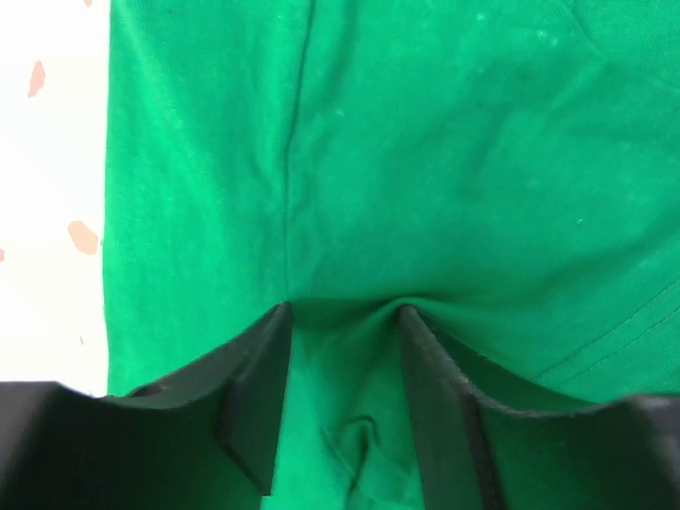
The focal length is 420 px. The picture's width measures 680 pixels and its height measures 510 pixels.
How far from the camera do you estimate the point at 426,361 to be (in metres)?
0.10

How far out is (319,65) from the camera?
0.457 ft

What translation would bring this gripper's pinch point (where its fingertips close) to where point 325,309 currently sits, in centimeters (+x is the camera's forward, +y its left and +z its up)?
(0.5, 0.7, 0.0)

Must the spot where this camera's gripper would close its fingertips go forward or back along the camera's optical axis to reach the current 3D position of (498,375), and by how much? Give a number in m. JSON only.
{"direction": "back", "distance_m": 0.067}

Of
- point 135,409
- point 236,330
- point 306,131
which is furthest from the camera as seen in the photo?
point 236,330

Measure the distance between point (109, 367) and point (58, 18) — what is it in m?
0.15

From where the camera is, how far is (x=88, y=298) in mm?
198

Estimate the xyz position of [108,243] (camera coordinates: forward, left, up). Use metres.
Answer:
(0.171, 0.099, 0.007)

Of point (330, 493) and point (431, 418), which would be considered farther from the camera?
point (330, 493)

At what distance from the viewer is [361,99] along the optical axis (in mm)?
139

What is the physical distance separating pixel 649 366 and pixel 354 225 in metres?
0.10

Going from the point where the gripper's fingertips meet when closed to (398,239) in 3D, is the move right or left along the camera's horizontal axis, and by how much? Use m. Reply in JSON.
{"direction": "right", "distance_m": 0.019}

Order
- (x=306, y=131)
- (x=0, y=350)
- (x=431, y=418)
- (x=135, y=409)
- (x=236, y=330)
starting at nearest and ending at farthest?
(x=135, y=409) < (x=431, y=418) < (x=306, y=131) < (x=236, y=330) < (x=0, y=350)

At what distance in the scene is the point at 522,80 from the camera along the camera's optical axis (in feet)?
0.41

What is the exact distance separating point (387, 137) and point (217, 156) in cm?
6.3

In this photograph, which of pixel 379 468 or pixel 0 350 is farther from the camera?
pixel 0 350

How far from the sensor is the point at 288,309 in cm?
14.1

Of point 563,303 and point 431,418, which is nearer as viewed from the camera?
point 431,418

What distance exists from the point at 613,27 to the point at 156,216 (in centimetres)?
16.6

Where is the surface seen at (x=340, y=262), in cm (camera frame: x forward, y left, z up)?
(14.9, 0.3, 0.0)

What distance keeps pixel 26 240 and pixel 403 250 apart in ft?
0.61

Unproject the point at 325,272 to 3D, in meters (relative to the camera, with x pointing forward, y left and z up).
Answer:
(0.151, 0.008, -0.004)

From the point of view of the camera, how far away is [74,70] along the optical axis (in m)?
0.17

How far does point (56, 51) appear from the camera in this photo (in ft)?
0.57

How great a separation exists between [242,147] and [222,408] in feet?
0.35

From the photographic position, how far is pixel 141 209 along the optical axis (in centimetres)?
16.6

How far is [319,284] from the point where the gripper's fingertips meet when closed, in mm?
14
